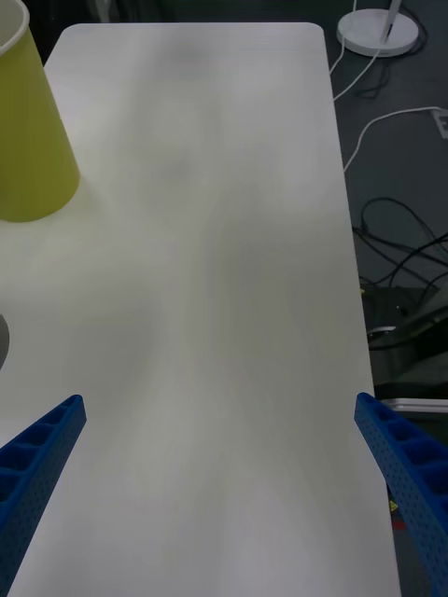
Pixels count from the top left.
Estimate, in the real 3D scene, the distance from the spot at (42, 521) to the spot at (230, 439). (Unit: mm) Roughly is fine. -> 207
Need depth of the spot at (230, 439) from the camera. (Unit: mm) Roughly is fine. -> 403
From the viewpoint of this shot, is the spot at (374, 314) under 2000 millimeters away? Reply YES or NO. -> YES.
So which is further, the spot at (176, 283) or the spot at (416, 227)? -> spot at (416, 227)
What's the camera's distance to the spot at (108, 476) in mm? Roughly is fine. -> 388
the spot at (331, 188) further from lens than the spot at (42, 521)
Reply YES or NO. -> YES.
